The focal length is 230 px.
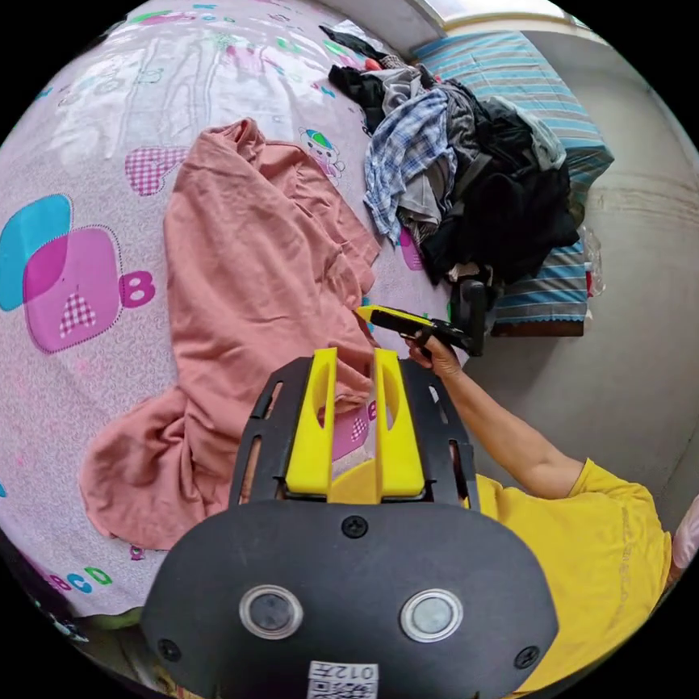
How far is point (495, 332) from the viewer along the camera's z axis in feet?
5.256

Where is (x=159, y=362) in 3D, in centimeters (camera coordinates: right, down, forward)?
(-24.9, 1.6, 23.4)

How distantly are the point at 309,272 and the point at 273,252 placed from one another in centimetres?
6.5

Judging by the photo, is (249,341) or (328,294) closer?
(249,341)

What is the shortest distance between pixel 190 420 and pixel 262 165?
1.329 feet

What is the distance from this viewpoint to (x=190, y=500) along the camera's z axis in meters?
0.242

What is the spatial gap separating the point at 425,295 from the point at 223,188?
2.283 feet

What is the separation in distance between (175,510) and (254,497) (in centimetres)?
34.9

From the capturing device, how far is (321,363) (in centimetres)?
10.8

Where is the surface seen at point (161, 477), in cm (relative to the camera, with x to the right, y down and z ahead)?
(-26.4, 17.8, 21.9)

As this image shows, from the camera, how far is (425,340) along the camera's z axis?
1.120 feet

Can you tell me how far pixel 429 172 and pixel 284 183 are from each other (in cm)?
54.3

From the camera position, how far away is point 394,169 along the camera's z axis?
532 millimetres

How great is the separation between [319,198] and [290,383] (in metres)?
0.430

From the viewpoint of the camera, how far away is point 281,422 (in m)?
0.079

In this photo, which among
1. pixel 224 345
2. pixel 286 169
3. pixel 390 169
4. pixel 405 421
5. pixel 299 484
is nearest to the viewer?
pixel 299 484

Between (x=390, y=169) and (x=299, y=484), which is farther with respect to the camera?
(x=390, y=169)

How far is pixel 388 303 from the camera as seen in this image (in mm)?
597

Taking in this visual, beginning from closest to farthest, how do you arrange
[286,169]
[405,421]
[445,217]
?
[405,421] → [286,169] → [445,217]

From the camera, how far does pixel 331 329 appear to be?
0.383 meters

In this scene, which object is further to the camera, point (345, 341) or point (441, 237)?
point (441, 237)

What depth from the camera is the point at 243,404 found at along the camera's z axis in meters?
0.274

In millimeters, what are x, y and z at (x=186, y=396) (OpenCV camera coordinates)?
(-212, 60, 244)
